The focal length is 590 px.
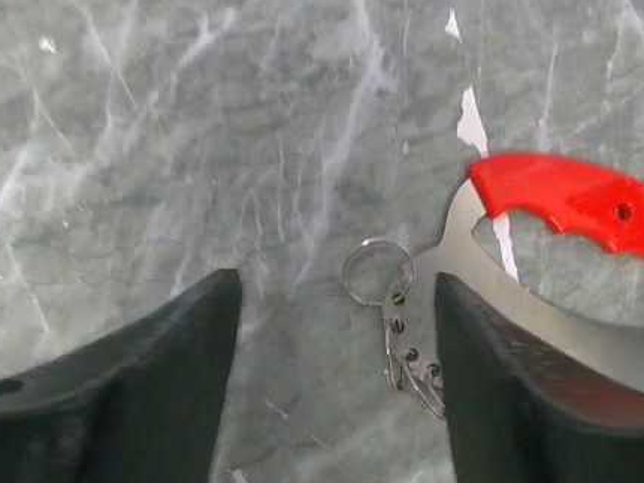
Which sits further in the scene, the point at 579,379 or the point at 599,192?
the point at 599,192

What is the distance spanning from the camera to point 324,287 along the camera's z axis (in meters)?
0.182

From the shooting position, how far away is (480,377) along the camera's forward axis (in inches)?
3.89

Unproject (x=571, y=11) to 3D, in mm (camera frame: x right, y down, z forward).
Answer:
(96, -88, 214)

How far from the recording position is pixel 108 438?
7.7cm

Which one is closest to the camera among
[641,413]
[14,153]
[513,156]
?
[641,413]

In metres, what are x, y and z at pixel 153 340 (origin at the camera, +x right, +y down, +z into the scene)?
(-0.028, 0.016, 0.099)

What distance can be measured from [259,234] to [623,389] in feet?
0.397

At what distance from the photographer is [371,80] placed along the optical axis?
194 mm

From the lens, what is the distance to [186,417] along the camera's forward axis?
0.109 metres

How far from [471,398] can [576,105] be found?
14.5 centimetres

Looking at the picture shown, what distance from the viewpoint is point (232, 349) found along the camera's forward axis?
5.63 inches

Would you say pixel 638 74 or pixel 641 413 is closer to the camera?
pixel 641 413

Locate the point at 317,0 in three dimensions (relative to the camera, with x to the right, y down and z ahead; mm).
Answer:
(-1, -81, 194)

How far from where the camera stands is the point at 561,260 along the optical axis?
0.199m

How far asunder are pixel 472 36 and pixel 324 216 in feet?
0.284

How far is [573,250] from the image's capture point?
0.659ft

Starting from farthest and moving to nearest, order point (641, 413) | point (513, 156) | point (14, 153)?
point (513, 156)
point (14, 153)
point (641, 413)

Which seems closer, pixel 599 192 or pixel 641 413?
pixel 641 413

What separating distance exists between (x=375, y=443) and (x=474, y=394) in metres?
0.084

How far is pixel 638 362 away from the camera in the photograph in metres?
0.200

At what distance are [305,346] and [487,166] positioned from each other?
0.085 meters

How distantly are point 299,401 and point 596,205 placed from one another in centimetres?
12.2
